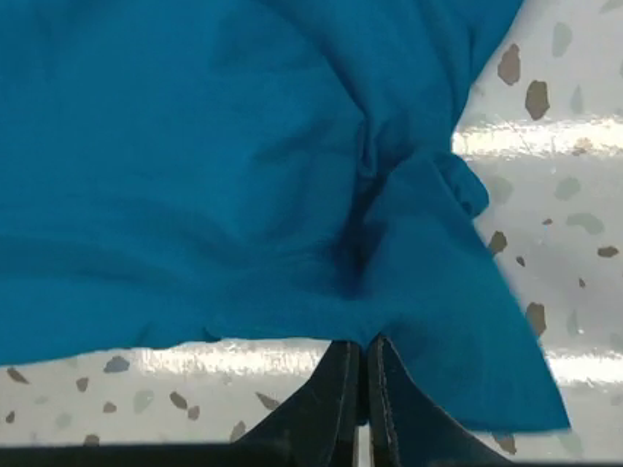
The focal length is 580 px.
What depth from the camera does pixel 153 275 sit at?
33.3 cm

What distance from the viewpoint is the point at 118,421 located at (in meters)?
0.39

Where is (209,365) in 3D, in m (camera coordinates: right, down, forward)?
(-0.064, 0.083, 0.364)

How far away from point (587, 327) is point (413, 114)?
0.15 m

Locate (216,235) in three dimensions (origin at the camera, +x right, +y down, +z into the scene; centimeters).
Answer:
(-5.0, 0.2, 31.7)

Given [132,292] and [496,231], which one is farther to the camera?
[132,292]

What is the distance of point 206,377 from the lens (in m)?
0.36

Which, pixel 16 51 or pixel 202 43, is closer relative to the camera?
pixel 202 43

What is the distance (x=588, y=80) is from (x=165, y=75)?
224mm

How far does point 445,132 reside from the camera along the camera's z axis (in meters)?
0.30

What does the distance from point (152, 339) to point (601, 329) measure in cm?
26.0

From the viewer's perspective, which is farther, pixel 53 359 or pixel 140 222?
pixel 53 359

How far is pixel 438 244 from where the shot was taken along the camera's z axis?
0.29 meters

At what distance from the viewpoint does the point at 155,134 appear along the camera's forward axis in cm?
32.7

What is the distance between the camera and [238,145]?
0.31 meters

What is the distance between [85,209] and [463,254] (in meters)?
0.21

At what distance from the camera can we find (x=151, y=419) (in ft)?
1.24

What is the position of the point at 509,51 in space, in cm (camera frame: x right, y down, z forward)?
(10.6, -9.6, 30.2)

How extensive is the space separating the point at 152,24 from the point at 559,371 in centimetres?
29.2

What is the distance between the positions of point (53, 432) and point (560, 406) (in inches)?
13.09

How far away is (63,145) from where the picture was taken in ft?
1.12

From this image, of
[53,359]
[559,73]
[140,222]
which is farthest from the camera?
[53,359]

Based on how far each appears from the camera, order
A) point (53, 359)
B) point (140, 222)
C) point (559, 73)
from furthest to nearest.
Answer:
point (53, 359)
point (140, 222)
point (559, 73)
